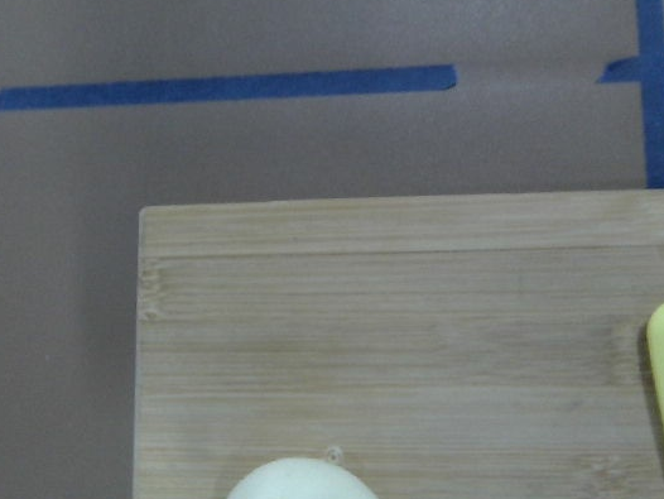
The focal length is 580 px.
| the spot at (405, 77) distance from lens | 8.9 in |
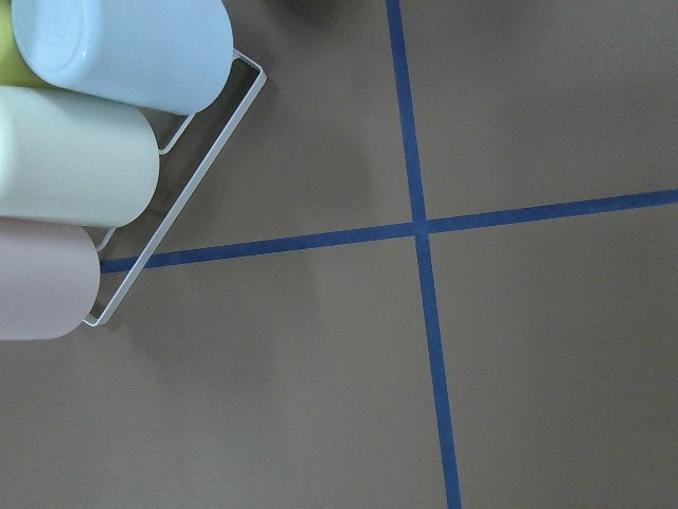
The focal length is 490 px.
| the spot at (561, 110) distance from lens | 13.8 in |
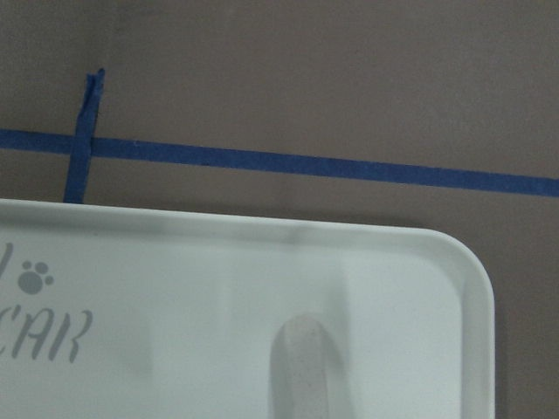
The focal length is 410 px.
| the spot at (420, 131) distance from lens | 8.3 in |
